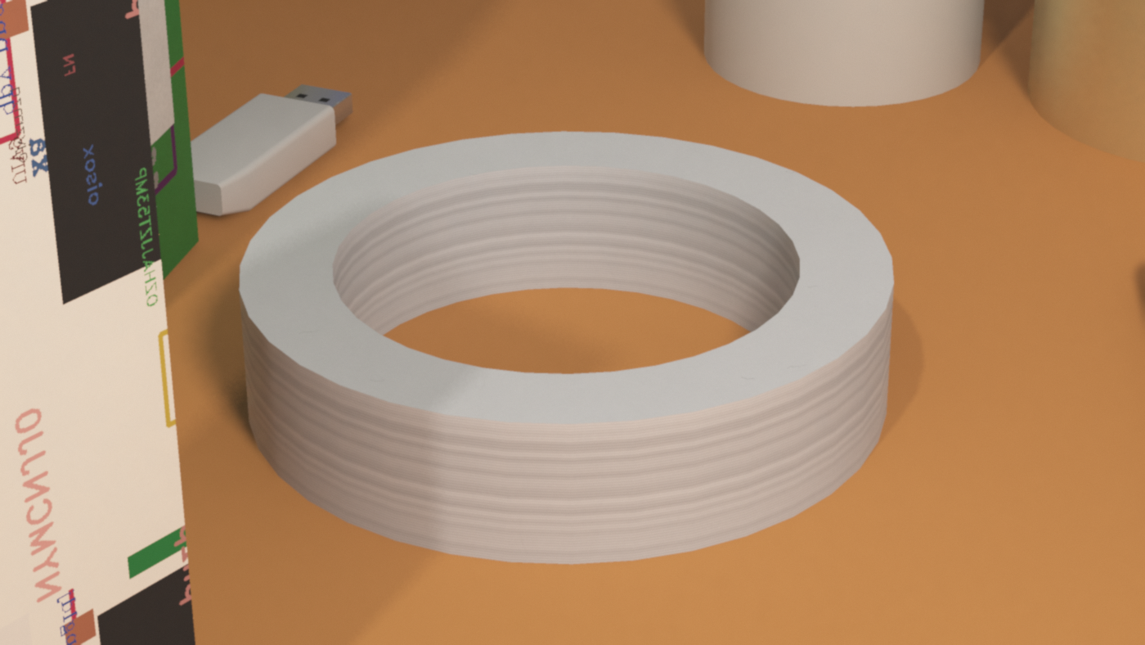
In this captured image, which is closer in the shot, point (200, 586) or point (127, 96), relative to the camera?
point (127, 96)

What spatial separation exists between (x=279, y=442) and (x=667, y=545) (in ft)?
0.211

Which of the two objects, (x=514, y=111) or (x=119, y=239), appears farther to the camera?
(x=514, y=111)

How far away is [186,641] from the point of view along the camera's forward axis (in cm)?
32.3

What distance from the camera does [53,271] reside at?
0.287m

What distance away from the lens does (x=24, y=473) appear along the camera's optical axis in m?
0.292

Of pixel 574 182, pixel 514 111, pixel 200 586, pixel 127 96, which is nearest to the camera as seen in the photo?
pixel 127 96

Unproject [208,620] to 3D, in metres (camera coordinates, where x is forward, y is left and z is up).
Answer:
(0.371, 0.052, -0.043)

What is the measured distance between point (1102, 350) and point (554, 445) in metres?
0.116

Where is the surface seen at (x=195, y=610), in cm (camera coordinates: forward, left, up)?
(37.4, 5.5, -4.2)

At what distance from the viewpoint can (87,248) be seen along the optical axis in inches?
11.40

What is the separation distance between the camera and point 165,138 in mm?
460

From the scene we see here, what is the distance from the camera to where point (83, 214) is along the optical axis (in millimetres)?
287

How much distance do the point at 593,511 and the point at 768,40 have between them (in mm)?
183

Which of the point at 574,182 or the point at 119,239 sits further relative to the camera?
the point at 574,182

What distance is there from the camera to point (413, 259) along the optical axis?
17.70 inches

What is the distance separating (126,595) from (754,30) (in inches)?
10.33

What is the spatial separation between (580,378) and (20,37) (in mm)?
132

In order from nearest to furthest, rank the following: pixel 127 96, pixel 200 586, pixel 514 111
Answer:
pixel 127 96, pixel 200 586, pixel 514 111

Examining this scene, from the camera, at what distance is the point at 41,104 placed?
0.278 metres

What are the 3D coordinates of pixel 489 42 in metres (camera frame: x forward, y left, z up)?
(0.571, 0.018, 0.062)

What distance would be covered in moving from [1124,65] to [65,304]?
276 millimetres

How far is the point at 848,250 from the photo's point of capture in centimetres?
42.3
